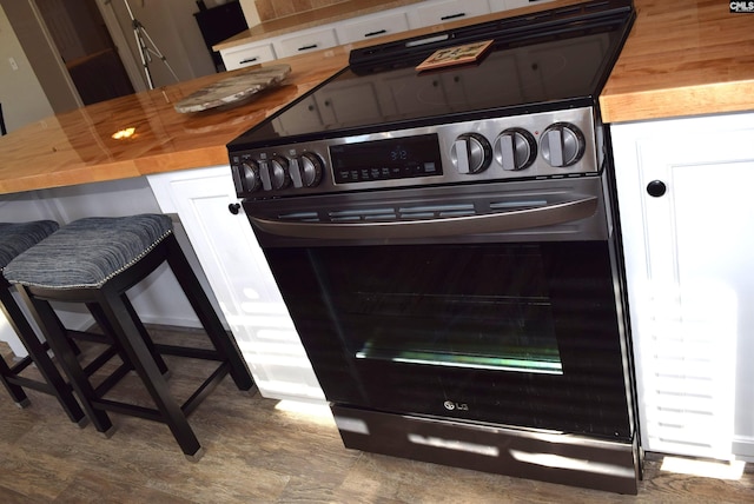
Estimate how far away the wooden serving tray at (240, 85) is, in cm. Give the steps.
Edges: (174, 108), (291, 69)
Actual size: about 36.2 cm
Size in pixels = sqrt((291 - 174)^2 + (108 - 69)^2) = 123 px
Focal length: about 610 px
Depth = focal length * actual size / size in pixels = 610 * 36.2 / 123 = 179.5 cm
